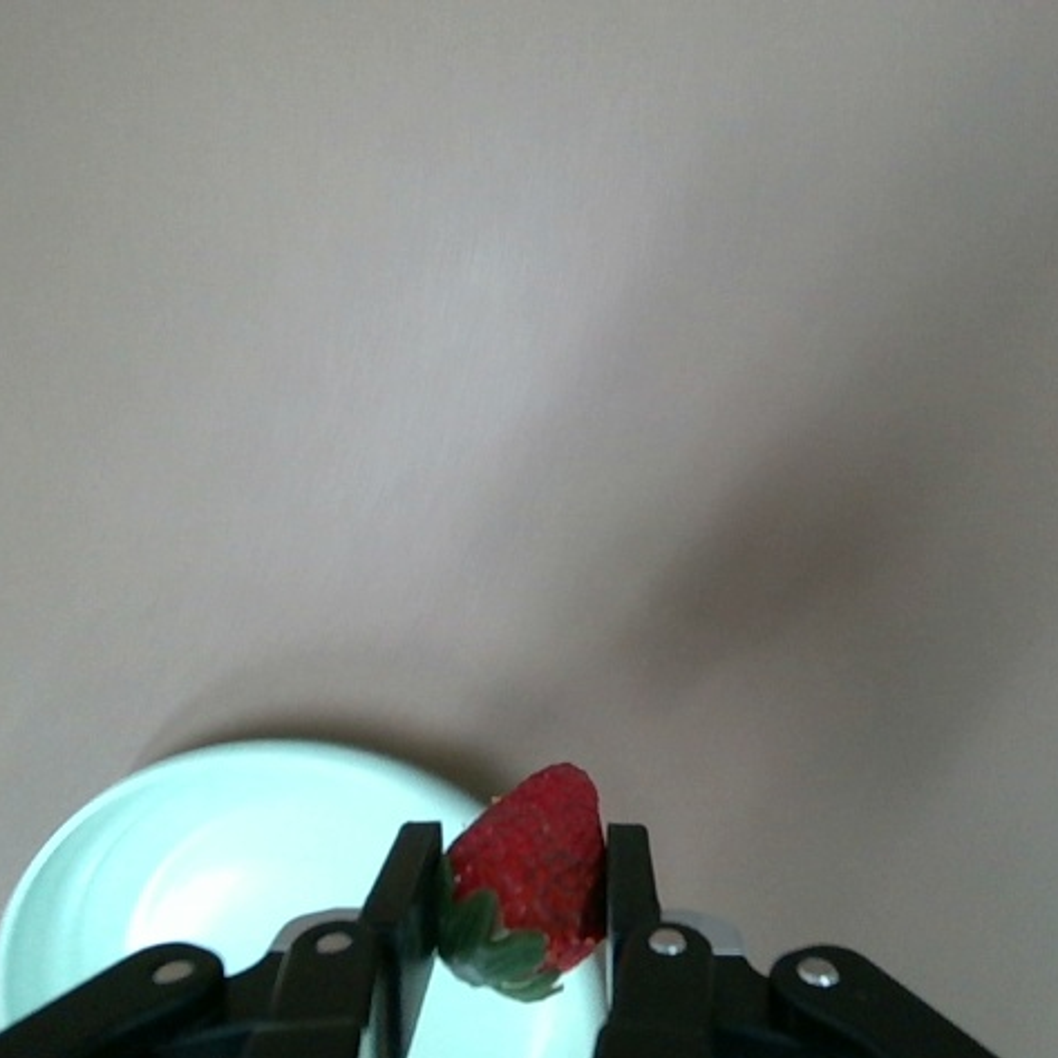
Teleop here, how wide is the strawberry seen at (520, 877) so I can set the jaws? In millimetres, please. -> around 27 mm
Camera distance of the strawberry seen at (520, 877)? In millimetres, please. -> around 137 mm
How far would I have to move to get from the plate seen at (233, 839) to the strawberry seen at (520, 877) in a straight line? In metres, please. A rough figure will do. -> around 0.19 m
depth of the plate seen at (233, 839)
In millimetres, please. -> around 288 mm
